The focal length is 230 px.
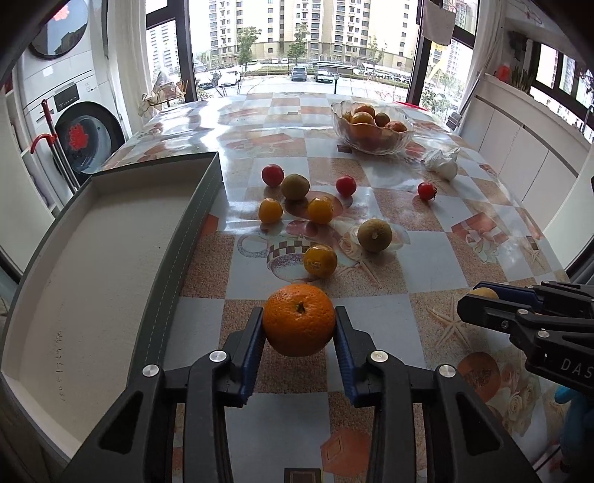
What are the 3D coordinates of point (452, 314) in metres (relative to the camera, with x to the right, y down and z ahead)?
(0.117, 0.046, 0.143)

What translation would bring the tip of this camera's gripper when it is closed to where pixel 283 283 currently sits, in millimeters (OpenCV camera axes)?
(-11, -14, 28)

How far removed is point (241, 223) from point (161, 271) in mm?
86

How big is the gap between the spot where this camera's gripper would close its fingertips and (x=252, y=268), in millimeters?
55

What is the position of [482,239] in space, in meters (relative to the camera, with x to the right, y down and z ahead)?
(0.200, -0.016, 0.192)

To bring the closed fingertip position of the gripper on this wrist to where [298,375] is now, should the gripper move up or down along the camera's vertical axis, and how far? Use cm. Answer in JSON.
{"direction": "down", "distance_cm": 3.5}

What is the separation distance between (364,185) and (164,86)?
1.47 meters

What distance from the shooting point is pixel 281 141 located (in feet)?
0.97

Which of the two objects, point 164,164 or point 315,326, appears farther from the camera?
point 164,164

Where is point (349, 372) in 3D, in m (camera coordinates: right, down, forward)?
(0.019, 0.045, 0.077)

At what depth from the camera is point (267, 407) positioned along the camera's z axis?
107 millimetres

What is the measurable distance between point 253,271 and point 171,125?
432 millimetres

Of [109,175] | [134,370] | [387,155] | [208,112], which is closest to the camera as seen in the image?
[134,370]

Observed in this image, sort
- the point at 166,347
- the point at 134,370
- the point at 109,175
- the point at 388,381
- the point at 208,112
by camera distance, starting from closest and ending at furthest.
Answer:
the point at 388,381 → the point at 134,370 → the point at 166,347 → the point at 109,175 → the point at 208,112

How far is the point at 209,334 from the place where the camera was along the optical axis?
0.13 m

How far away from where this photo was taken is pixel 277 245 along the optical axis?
179mm

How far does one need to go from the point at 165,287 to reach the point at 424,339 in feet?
0.58

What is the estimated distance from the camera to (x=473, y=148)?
361mm

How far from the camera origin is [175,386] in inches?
2.48

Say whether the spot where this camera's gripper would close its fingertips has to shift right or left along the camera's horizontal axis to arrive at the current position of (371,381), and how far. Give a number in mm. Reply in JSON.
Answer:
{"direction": "right", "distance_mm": 26}

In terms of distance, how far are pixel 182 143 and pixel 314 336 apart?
14.11 inches

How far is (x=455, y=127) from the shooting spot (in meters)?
1.25

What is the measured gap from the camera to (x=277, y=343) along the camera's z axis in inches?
4.02

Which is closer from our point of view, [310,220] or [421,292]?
[421,292]

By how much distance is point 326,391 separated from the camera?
0.11m

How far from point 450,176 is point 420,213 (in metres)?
0.11

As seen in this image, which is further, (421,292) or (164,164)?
(164,164)
